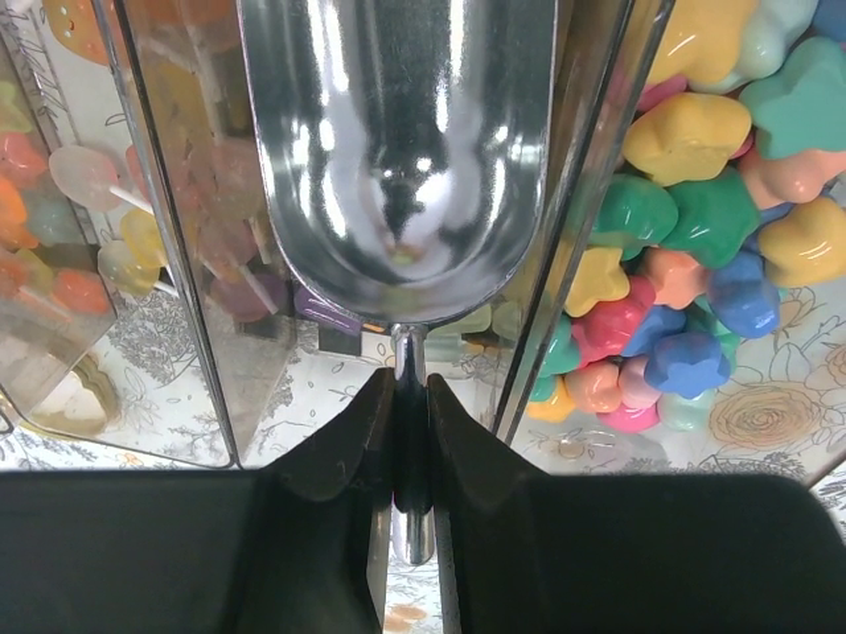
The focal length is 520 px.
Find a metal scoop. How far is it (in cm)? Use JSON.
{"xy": [401, 112], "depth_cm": 10.2}
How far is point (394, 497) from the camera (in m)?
0.118
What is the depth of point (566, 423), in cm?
22.2
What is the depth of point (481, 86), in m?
0.101
